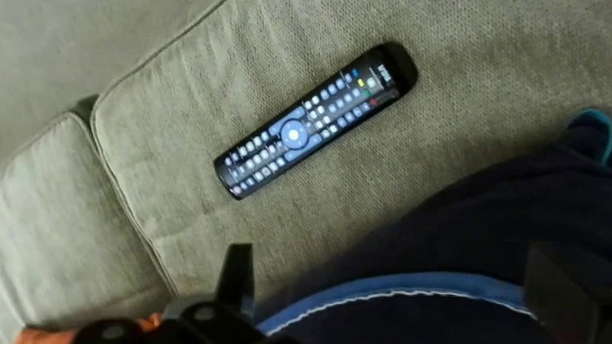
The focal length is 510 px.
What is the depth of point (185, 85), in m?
0.52
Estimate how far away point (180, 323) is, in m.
0.11
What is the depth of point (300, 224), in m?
0.50
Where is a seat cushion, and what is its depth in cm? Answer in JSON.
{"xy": [508, 45], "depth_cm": 37.9}
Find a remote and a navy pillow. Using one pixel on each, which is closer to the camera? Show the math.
Remote: at (316, 121), depth: about 43.6 cm
Navy pillow: at (404, 330), depth: about 29.9 cm
Comparison: 29.9 < 43.6
Answer: navy pillow
